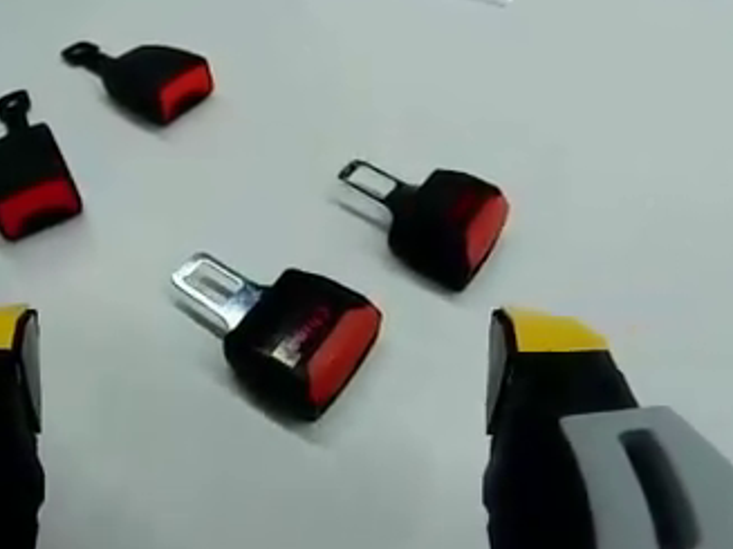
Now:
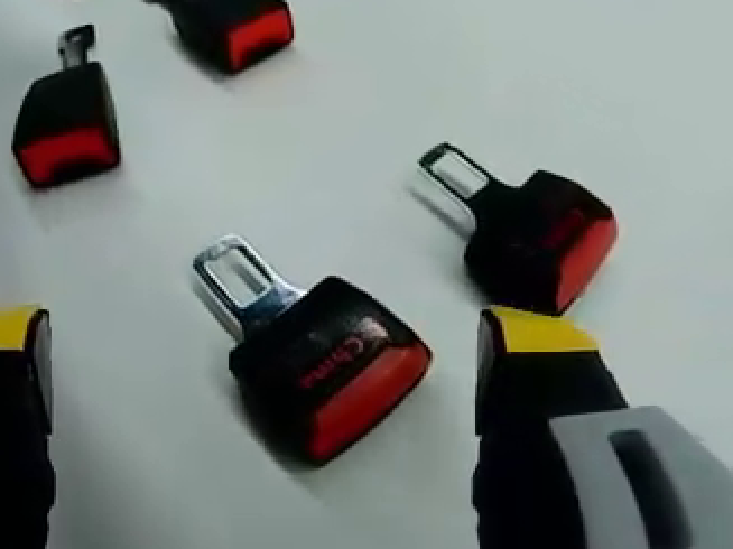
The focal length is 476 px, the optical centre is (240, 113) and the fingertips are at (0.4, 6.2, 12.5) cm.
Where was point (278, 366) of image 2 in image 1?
[262, 345]
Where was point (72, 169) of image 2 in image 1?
[41, 219]
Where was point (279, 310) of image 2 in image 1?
[252, 302]
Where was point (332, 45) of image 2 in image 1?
[249, 92]
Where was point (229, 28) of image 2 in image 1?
[157, 84]
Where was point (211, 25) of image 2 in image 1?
[140, 84]
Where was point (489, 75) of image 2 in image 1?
[384, 101]
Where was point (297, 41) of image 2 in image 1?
[217, 91]
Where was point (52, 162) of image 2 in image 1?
[23, 215]
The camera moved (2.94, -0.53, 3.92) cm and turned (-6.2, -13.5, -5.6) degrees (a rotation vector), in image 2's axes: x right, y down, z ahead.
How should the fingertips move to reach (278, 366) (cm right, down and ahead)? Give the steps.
In image 1: (262, 345)
Lens distortion: significant, but it mostly cancels in the depth
With the camera's turn undone = (262, 345) rotated by (6.2, 13.5, 5.6) degrees = (354, 297)
Parallax in x = 354 − 278 = 76 px
Pixels from centre = 354 − 240 = 114 px
Depth = (focal length × move right − pixels from centre × move ahead) ÷ parallax = (476 × 2.94 − 114 × 3.92) ÷ 76 = (1399.44 − 446.88) ÷ 76 = 952.56 ÷ 76 = 12.5 cm
Right of the camera ≈ 1.1 cm
Down from the camera ≈ 7.4 cm
Offset = (right, down, depth) − fingertips = (1.1, 7.4, 12.5) − (0.4, 6.2, 12.5) = (0.7, 1.2, 0.0) cm
Is that point where the fingertips would close? maybe
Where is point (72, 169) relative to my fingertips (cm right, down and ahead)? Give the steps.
In image 1: (41, 219)
Lens distortion: too large to triangulate
Depth by eye ≈ 22.3 cm
Right of the camera ≈ -8.3 cm
Down from the camera ≈ 2.7 cm
Offset = (right, down, depth) − fingertips = (-8.3, 2.7, 22.3) − (0.4, 6.2, 12.5) = (-8.7, -3.5, 9.8) cm
Is that point where the fingertips would close? no
